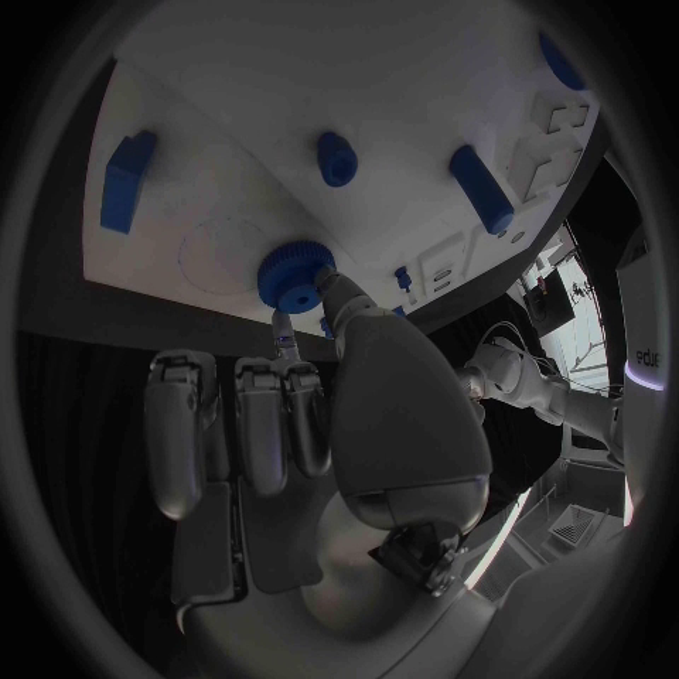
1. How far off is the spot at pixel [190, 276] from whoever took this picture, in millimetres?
The spot at pixel [190, 276] has a depth from the camera of 102 mm.
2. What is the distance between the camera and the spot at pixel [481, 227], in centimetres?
The spot at pixel [481, 227] is at a depth of 14.5 cm.
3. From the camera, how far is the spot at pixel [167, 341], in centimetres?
The distance between the lens and the spot at pixel [167, 341] is 15.6 cm.
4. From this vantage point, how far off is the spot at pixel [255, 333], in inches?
The estimated depth of the spot at pixel [255, 333] from the camera is 8.4 in.
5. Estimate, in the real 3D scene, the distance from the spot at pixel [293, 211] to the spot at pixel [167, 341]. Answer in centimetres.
The 3D distance between the spot at pixel [293, 211] and the spot at pixel [167, 341] comes to 17.7 cm.
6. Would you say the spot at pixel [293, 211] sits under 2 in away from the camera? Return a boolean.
False
